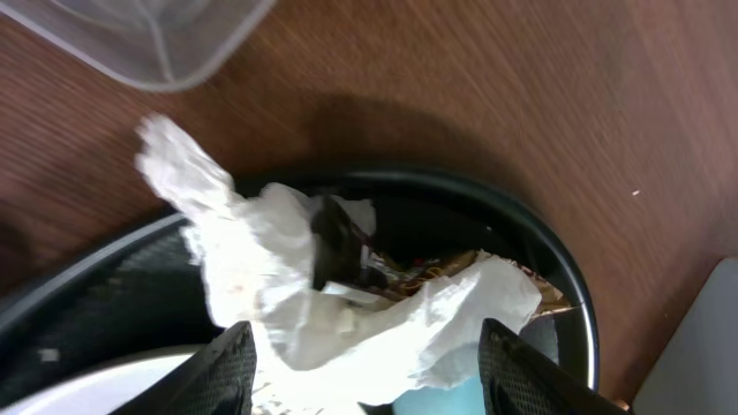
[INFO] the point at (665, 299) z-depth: 0.313 m.
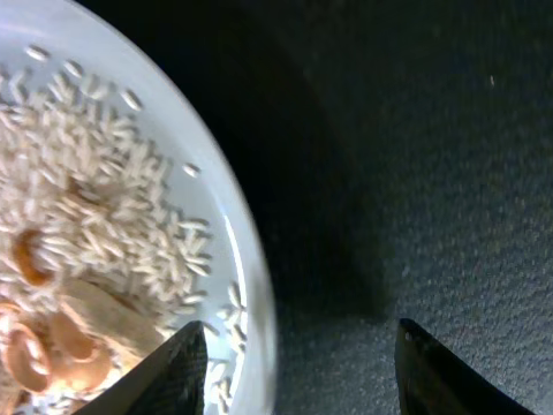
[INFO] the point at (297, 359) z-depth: 0.114 m.
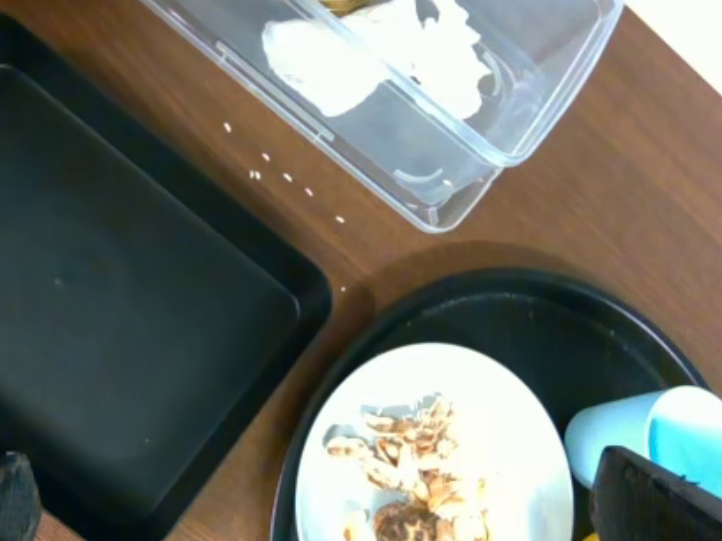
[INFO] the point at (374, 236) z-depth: 0.404 m.
